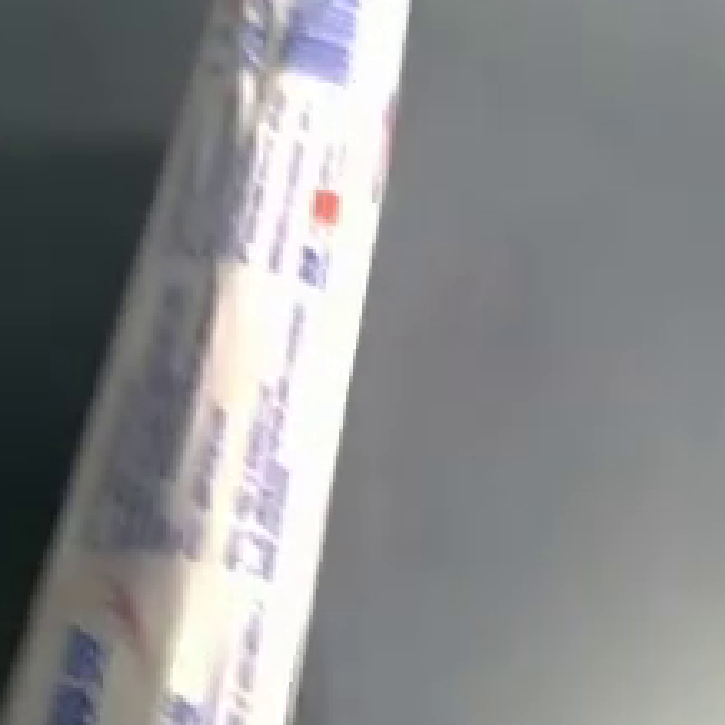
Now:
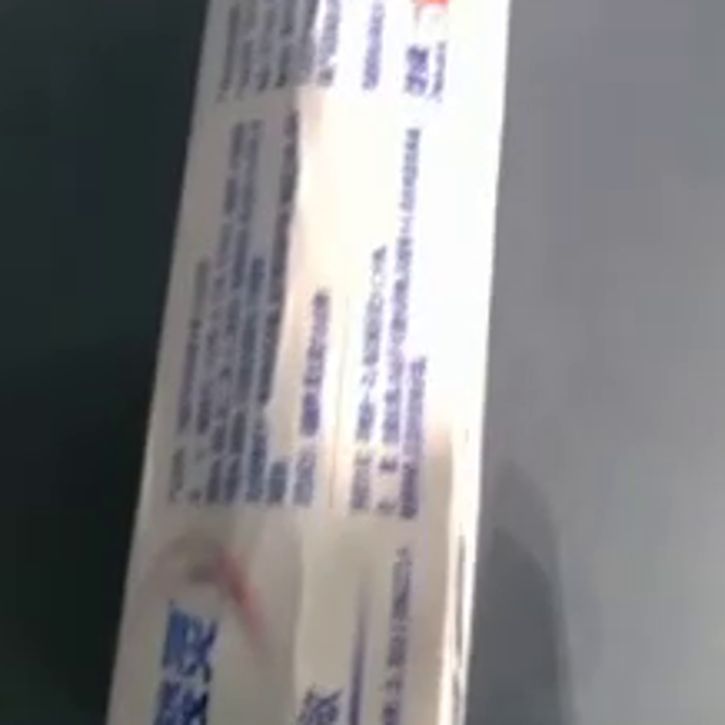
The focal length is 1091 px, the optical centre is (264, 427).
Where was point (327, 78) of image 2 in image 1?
[243, 258]
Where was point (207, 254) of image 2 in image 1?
[137, 371]
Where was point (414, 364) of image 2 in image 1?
[283, 472]
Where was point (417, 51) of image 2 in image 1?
[310, 252]
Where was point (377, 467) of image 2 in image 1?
[248, 541]
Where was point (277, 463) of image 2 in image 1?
[174, 527]
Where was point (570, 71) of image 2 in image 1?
[415, 297]
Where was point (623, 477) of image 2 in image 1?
[427, 608]
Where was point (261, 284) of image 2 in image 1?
[176, 396]
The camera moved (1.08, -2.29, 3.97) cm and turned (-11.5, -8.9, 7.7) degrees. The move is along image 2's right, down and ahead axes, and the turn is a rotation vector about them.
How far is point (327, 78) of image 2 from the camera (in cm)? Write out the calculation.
Same point in image 1: (243, 258)
Lens distortion: small
With the camera's turn undone = (243, 258) rotated by (11.5, 8.9, -7.7) degrees = (378, 14)
Disparity in y = 14 − 78 = -64 px
Pixels from centre = 14 − 427 = -413 px
Depth = (focal length × move down − pixels from centre × move ahead) ÷ disparity = (1091 × (-2.29) − (-413) × 3.97) ÷ (-64) = (-2498.39 − (-1639.61)) ÷ (-64) = -858.78 ÷ (-64) = 13.4 cm
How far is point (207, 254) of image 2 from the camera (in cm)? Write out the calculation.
Same point in image 1: (137, 371)
Lens distortion: small
With the camera's turn undone = (137, 371) rotated by (11.5, 8.9, -7.7) degrees = (284, 154)
Disparity in y = 154 − 254 = -100 px
Pixels from centre = 154 − 427 = -273 px
Depth = (focal length × move down − pixels from centre × move ahead) ÷ disparity = (1091 × (-2.29) − (-273) × 3.97) ÷ (-100) = (-2498.39 − (-1083.81)) ÷ (-100) = -1414.58 ÷ (-100) = 14.1 cm
